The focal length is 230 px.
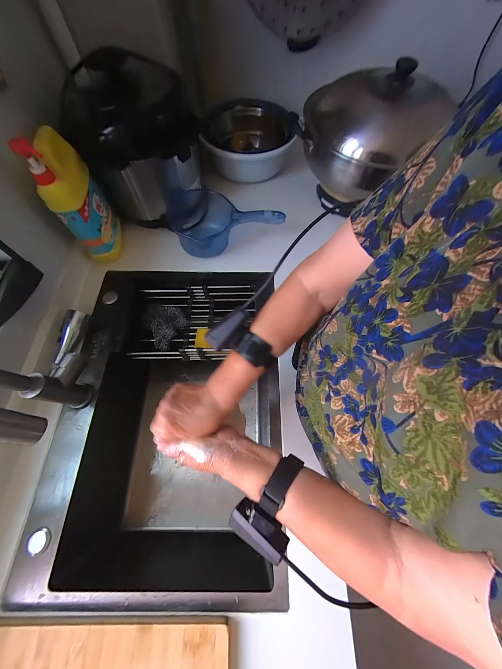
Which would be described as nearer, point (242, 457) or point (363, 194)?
point (242, 457)

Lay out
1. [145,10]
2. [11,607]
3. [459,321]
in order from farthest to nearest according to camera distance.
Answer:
[145,10] > [11,607] > [459,321]

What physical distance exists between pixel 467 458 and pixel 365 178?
1.813 feet

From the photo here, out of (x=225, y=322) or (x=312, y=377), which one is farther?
(x=225, y=322)

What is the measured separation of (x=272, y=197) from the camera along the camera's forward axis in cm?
76.8

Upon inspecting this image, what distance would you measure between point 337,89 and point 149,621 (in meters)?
1.06

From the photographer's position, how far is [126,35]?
0.62m

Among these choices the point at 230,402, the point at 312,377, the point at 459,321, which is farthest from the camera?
the point at 230,402

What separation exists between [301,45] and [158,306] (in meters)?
0.77

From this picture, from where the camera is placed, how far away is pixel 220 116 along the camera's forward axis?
0.68 meters

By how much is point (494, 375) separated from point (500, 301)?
1.58 inches

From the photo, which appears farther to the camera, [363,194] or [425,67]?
[425,67]

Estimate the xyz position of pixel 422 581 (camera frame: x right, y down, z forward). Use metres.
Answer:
(0.139, 0.201, 0.184)

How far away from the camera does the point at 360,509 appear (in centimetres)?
25.0

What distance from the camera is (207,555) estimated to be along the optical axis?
18.53 inches

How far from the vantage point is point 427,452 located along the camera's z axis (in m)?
0.15

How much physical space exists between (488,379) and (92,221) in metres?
0.67

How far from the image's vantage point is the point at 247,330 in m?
0.33

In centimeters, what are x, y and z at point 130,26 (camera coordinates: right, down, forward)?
(-31.3, -79.9, 59.0)

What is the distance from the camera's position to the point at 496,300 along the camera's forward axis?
0.378ft

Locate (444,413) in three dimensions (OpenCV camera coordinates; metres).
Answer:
(0.122, 0.050, 0.143)

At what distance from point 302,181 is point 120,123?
1.694ft

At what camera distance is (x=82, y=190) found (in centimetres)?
46.4
